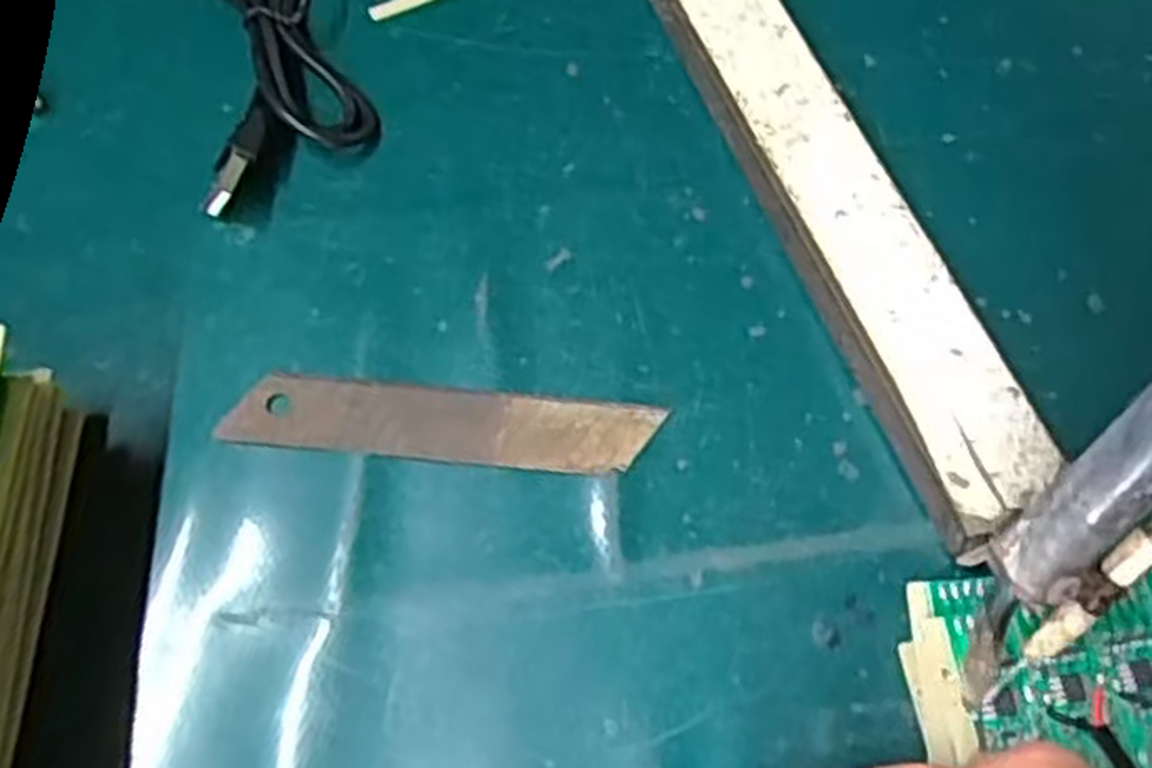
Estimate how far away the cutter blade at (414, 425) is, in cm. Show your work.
Endpoints: (235, 408), (648, 446)
True size ≈ 9.5 cm
Size in pixels = √((648 − 235)² + (446 − 408)²) = 415 px
Focal length ≈ 1120 px
Distance from the camera = focal length × true size / size in pixels = 1120 × 9.5 / 415 = 25.6 cm
